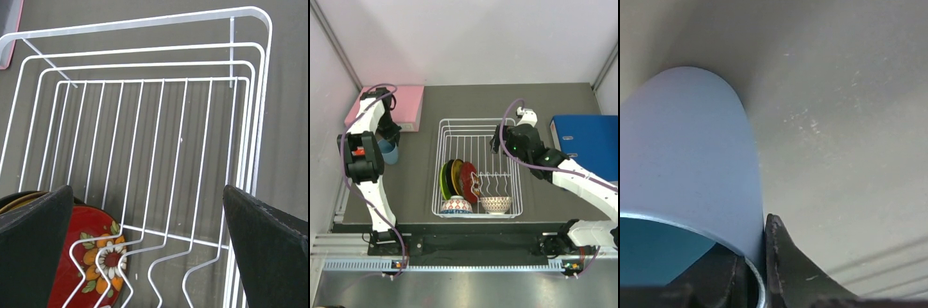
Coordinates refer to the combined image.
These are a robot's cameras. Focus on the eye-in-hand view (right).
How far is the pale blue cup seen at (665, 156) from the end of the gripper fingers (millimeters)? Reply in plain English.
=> Measured at the fingertips, my distance to the pale blue cup seen at (665, 156) is 55 mm.
